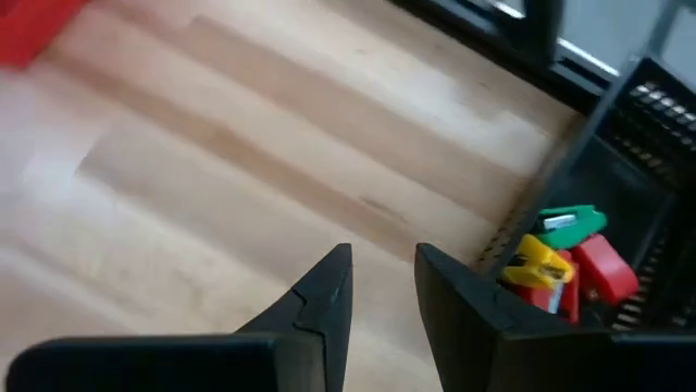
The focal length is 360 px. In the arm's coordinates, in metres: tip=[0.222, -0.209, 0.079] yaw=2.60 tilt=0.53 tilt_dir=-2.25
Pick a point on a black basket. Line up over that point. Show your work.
Black basket: at (642, 207)
Going straight down, the gripper lands at: (358, 257)
Error right in the image ≈ 0.186 m
Error up in the image ≈ 0.032 m
Image right, in the arm's axes = (cos(yaw), sin(yaw)) = (cos(2.60), sin(2.60)) = (-0.857, 0.516)
Image up, in the arm's axes = (-sin(yaw), cos(yaw)) = (-0.516, -0.857)
Move = error right × image right + error up × image up = 0.186 × (-0.857, 0.516) + 0.032 × (-0.516, -0.857) = (-0.176, 0.069) m
Goal = tip + move = (0.222, -0.209) + (-0.176, 0.069) = (0.046, -0.140) m
Distance to move = √((-0.176)² + 0.069²) = 0.189 m
Lined up before the move (within 0.02 m)? 0.189 ≥ 0.02, so no
